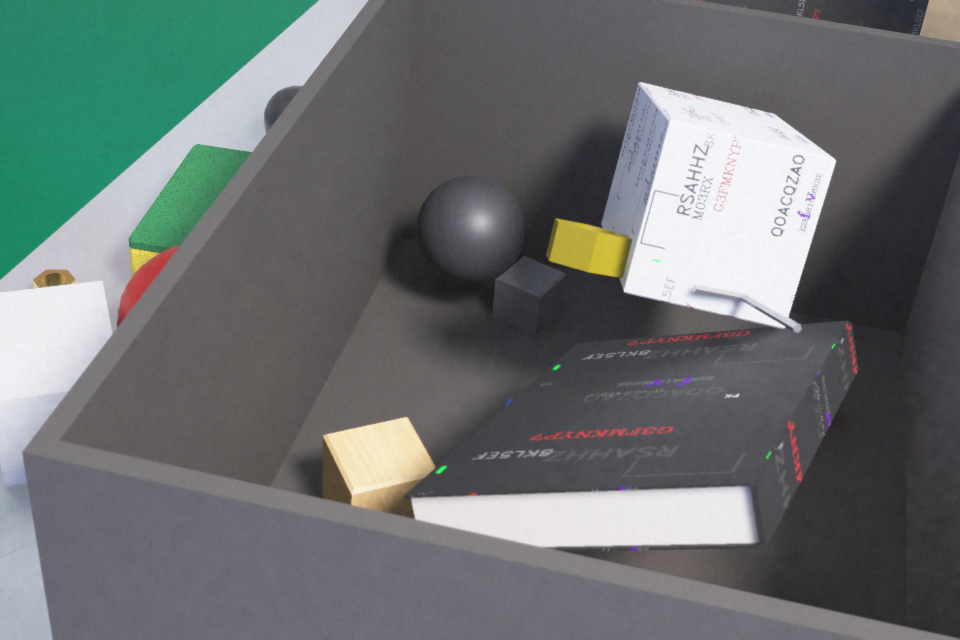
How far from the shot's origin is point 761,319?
0.59 metres

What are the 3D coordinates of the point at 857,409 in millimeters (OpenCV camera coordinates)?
(191, 45, 716)

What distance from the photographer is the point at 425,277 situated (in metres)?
0.78

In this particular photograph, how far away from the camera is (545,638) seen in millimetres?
399

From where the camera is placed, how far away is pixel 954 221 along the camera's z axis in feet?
2.24

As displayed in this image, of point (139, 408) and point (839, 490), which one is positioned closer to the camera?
point (139, 408)

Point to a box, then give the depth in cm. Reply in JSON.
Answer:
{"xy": [715, 202], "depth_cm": 57.5}

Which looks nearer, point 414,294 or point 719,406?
point 719,406

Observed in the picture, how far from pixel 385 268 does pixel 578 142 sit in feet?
0.42

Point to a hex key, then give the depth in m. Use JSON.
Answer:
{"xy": [751, 303], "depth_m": 0.570}

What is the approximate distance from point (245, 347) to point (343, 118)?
0.13 m

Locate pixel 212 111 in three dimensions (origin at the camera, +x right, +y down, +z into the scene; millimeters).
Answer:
(-175, -136, 926)

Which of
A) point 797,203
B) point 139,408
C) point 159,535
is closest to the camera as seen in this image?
point 159,535

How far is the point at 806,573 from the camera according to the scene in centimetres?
62.1

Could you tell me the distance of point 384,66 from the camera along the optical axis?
2.288 ft

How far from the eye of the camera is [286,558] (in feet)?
1.33

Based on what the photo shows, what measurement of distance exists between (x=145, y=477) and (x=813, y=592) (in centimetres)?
32.7

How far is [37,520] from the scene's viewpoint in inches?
16.59

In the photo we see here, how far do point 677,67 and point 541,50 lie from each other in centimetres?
7.0
